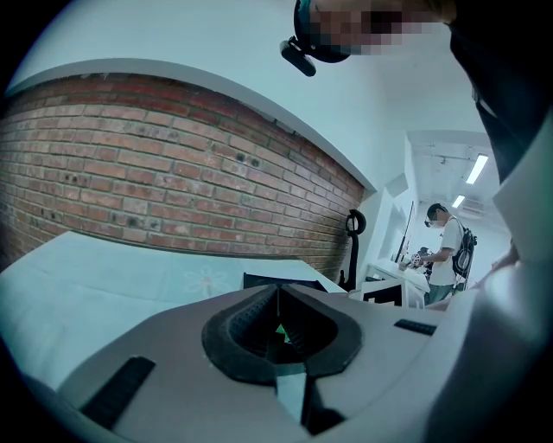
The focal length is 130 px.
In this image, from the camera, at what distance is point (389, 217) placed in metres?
1.135

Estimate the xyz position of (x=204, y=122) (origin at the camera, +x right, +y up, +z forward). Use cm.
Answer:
(-28.5, 38.7, 40.3)

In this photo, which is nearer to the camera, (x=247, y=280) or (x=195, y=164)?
(x=247, y=280)

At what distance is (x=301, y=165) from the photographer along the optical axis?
67.8cm

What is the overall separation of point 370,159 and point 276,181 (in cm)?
78.2

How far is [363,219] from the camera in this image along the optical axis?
28.07 inches

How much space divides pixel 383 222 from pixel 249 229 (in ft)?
4.104

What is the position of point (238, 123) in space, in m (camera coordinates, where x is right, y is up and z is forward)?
(-0.165, 0.413, 0.466)

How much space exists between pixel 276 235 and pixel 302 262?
0.223 m

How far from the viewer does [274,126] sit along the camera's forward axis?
54.8 centimetres

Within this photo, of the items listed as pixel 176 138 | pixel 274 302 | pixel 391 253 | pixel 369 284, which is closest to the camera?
pixel 274 302

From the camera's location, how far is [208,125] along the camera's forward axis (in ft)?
1.357

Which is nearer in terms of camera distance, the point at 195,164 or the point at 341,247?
the point at 195,164

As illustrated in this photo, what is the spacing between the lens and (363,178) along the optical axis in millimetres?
858

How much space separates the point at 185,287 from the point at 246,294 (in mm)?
328

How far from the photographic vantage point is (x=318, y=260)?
953 millimetres

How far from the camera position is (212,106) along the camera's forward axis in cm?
39.6
